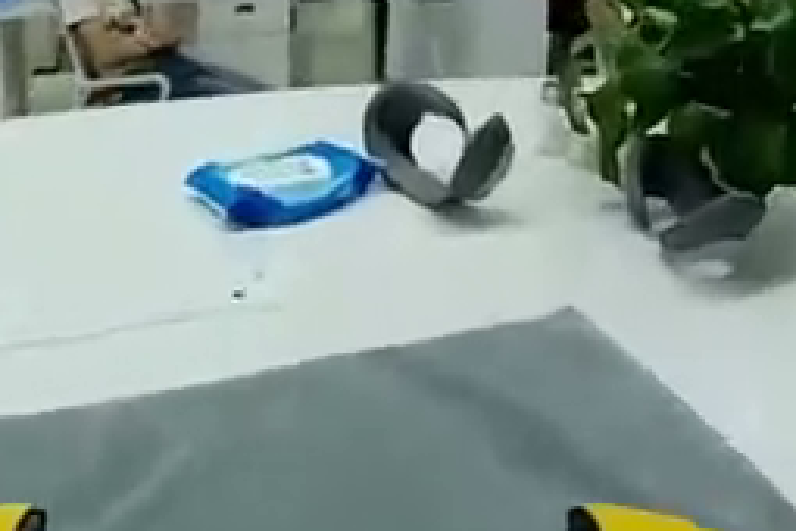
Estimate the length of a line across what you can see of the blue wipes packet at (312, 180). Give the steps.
Physical span ≈ 18.3 cm
Edges: (205, 202), (377, 167)
Apparent span = √((377 - 205)² + (202 - 167)²) = 176 px
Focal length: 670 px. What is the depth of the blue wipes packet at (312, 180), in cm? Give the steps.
Depth = focal length · physical span / apparent span = 670 · 18.3 / 176 = 69.7 cm
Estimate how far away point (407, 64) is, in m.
3.78
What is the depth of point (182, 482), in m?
0.33
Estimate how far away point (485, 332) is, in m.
0.47
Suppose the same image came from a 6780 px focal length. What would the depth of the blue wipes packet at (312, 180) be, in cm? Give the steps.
Depth = focal length · physical span / apparent span = 6780 · 18.3 / 176 = 705.0 cm
